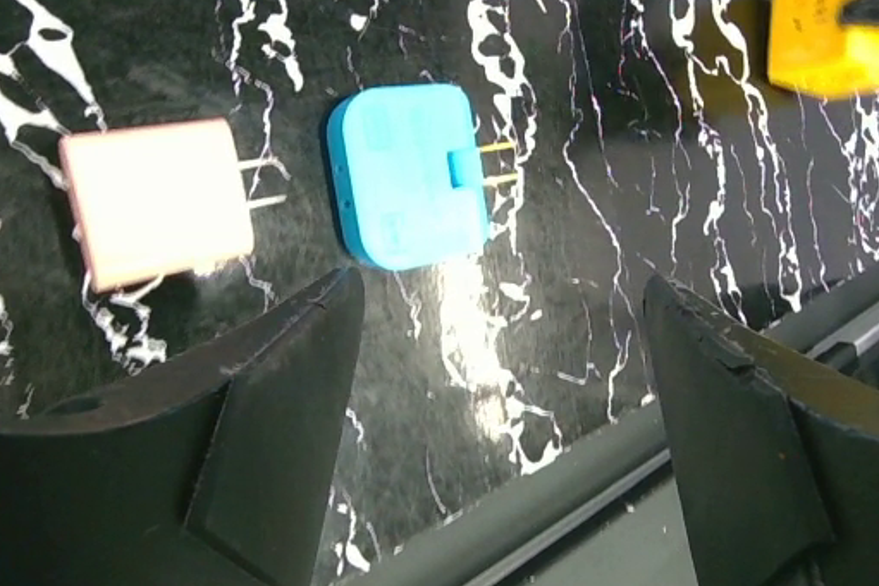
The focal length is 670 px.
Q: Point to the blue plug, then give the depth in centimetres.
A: (405, 174), 23.9 cm
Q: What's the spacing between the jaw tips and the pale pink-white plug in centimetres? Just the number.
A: 10.5
